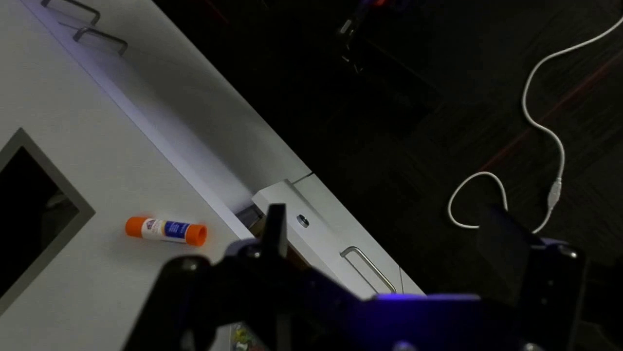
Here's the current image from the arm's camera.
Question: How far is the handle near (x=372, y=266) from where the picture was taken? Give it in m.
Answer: 0.60 m.

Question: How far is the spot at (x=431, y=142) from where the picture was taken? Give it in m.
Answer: 1.25 m.

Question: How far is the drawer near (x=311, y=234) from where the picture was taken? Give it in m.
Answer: 0.57 m.

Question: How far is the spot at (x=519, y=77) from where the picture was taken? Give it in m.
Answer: 1.17 m.

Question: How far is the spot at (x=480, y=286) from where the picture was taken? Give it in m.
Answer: 1.30 m.

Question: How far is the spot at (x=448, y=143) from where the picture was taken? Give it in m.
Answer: 1.24 m.

